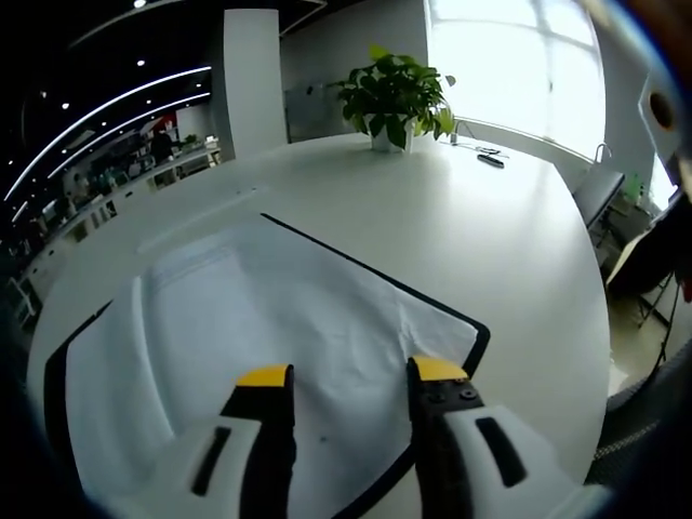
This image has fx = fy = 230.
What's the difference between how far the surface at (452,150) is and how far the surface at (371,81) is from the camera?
19.6 centimeters

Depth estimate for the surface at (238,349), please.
12.9 centimeters

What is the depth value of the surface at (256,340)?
13.6 centimeters

